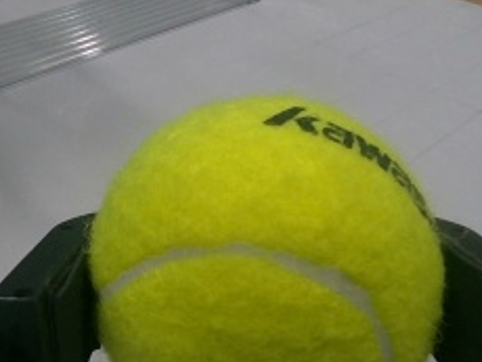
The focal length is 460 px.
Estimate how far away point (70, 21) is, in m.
0.339
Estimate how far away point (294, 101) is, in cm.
6.5
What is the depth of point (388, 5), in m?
0.362
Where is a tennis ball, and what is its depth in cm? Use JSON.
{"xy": [267, 258], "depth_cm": 5.2}
